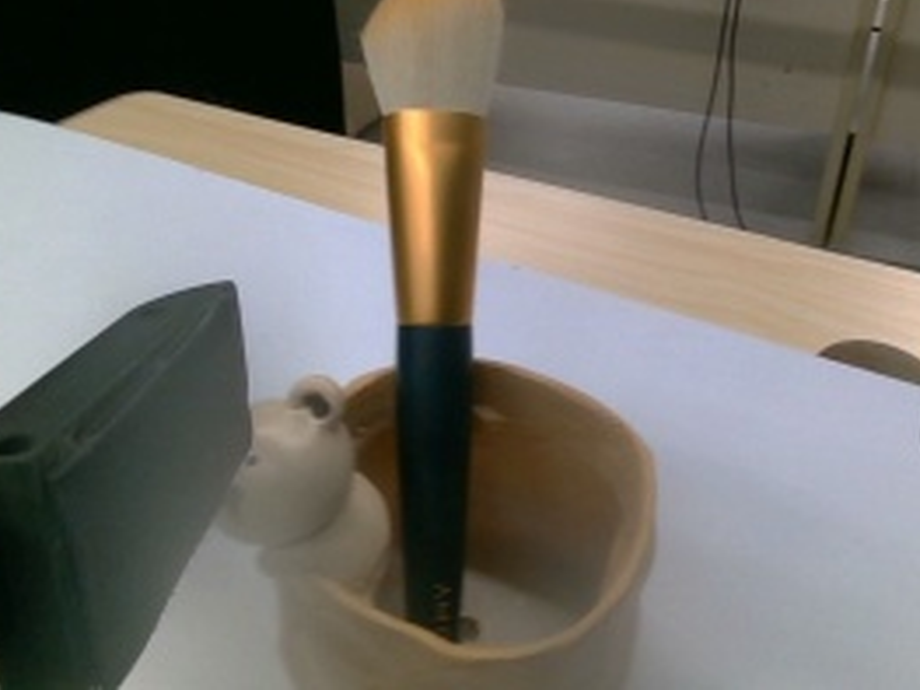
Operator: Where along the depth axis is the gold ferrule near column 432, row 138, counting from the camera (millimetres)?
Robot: 163 mm.
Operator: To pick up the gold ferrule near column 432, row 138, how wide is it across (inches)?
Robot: About 0.8 in, judging by the image.
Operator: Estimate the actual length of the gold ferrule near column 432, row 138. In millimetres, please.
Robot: Approximately 45 mm.
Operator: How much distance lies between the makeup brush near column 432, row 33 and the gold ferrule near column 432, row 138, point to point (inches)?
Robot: Straight line: 0.9 in.
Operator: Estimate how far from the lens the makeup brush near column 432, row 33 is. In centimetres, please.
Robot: Roughly 16.2 cm from the viewpoint.
